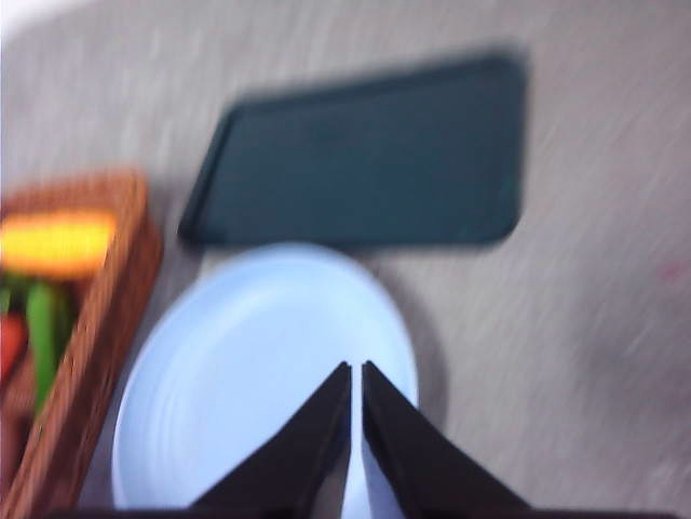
depth separation point (568, 351) to point (112, 72) (cm): 33
range to point (288, 410) (cm): 29
point (151, 54) depth (from camera) (cm): 56
depth reading for point (93, 449) (cm): 34
nearest to cam (point (581, 448)|point (114, 383)): point (581, 448)
distance from point (288, 410) to point (151, 54) (cm): 46
